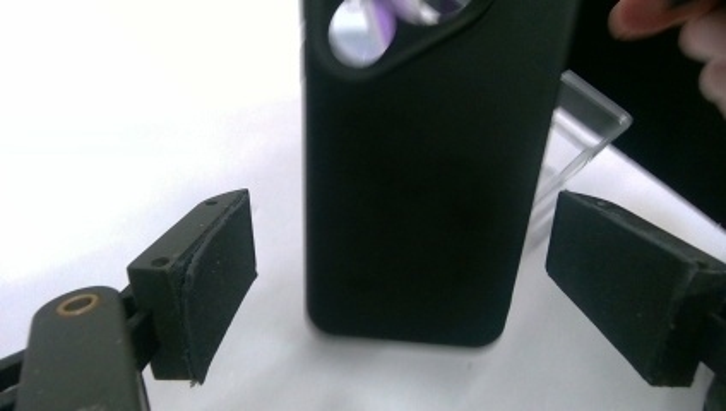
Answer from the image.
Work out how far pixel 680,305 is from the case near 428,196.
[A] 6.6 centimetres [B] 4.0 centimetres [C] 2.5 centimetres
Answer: A
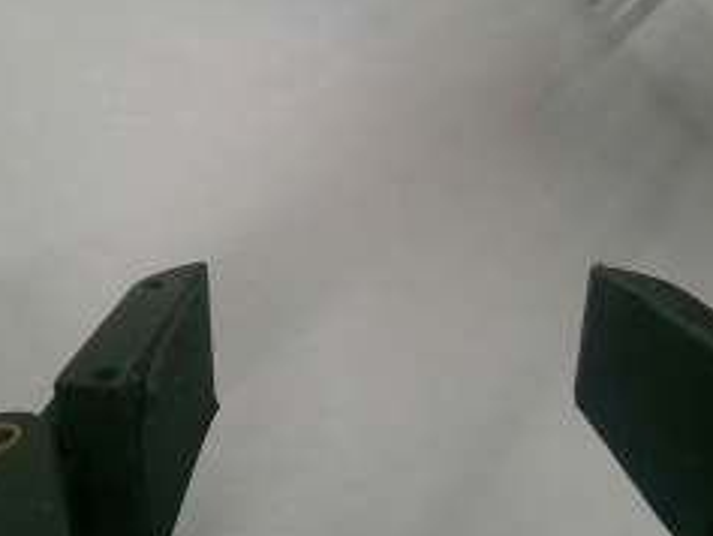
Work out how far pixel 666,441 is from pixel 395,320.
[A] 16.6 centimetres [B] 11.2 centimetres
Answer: B
